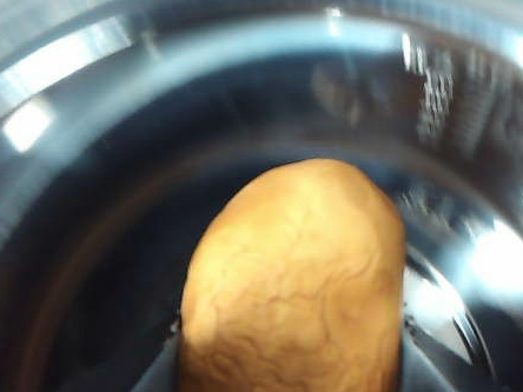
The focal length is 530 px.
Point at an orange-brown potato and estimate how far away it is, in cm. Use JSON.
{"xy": [291, 319], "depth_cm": 9.6}
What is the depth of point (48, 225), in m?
0.169
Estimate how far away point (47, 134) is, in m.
0.159
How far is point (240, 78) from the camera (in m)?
0.162
